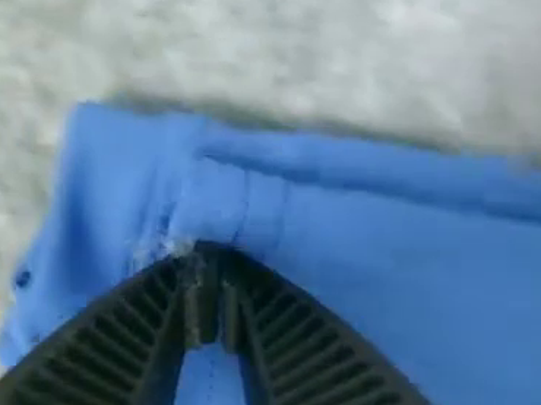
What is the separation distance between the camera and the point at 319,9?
0.413 feet

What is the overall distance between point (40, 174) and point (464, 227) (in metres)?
0.086

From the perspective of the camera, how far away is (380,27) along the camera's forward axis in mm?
128

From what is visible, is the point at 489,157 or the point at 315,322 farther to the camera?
the point at 489,157

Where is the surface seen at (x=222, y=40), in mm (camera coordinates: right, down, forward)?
(-9, -32, 127)

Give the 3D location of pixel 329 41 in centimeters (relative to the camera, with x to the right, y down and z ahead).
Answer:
(1.2, -3.2, 12.8)

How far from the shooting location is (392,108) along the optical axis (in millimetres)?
134

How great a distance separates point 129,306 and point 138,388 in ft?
0.060

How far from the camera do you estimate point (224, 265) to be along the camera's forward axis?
0.413 ft

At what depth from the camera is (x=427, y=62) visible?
0.430 feet

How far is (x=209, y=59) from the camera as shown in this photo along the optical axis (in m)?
0.128

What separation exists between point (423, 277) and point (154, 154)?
6.0 cm

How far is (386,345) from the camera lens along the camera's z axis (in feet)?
0.457

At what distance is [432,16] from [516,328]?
2.63 inches

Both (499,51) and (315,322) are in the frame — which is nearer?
(315,322)

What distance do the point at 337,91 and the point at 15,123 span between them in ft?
0.210

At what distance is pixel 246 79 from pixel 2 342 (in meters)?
0.077

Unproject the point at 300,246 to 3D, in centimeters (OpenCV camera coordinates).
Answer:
(0.6, 0.9, 13.2)

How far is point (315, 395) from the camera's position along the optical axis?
0.094m

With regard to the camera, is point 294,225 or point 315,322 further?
point 294,225

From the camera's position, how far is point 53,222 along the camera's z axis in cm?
12.9
